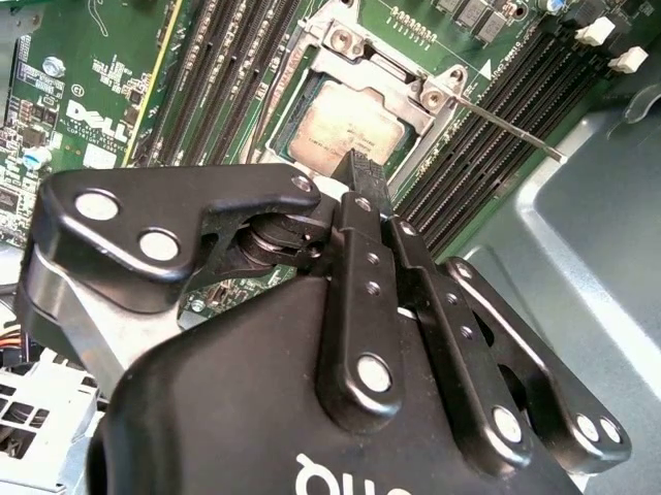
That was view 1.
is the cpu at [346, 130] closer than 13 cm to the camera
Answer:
no
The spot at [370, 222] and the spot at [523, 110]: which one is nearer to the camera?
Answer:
the spot at [370, 222]
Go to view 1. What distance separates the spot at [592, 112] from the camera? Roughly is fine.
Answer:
about 19 cm
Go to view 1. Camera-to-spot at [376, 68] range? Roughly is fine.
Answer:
about 17 cm
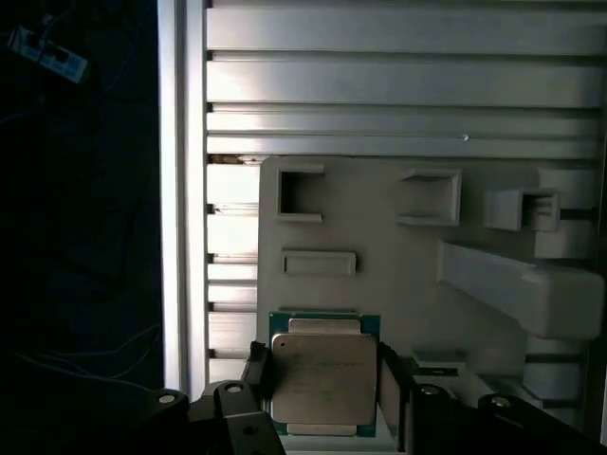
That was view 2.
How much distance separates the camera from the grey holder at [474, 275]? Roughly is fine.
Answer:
about 23 cm
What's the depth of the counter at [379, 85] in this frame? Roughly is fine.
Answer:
about 29 cm
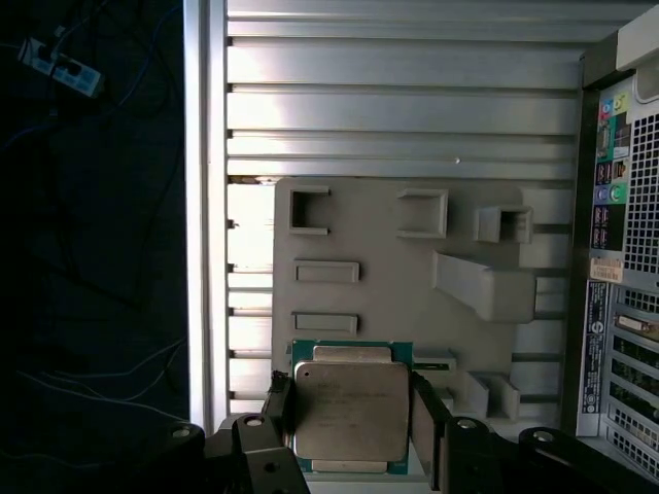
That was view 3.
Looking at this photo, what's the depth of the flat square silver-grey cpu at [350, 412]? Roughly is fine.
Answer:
about 15 cm
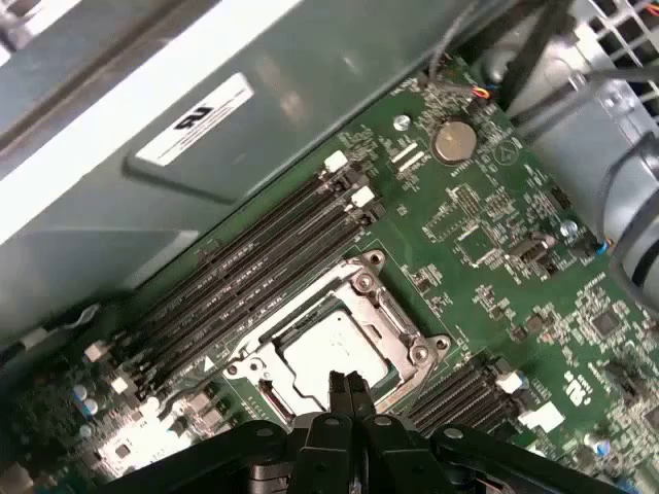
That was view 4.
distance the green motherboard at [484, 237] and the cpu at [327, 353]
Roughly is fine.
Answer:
about 10 cm
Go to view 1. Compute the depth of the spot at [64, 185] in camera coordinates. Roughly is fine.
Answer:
about 7 cm
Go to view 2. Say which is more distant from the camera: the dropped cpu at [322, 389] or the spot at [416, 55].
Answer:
the spot at [416, 55]
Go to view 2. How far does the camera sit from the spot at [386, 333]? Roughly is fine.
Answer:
about 30 cm
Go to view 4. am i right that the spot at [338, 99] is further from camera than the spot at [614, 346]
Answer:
no
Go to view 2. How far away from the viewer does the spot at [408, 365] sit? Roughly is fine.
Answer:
about 29 cm
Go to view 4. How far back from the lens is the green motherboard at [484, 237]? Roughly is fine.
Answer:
about 21 cm
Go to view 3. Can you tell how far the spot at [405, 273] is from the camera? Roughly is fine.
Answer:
about 36 cm
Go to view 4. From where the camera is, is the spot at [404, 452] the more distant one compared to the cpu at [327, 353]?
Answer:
no
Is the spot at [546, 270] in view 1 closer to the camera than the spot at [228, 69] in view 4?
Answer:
no
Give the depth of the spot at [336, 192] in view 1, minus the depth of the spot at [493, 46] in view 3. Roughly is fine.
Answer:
-21 cm
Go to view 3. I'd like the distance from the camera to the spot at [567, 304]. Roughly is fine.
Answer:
about 36 cm
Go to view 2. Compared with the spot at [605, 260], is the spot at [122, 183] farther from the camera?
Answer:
yes
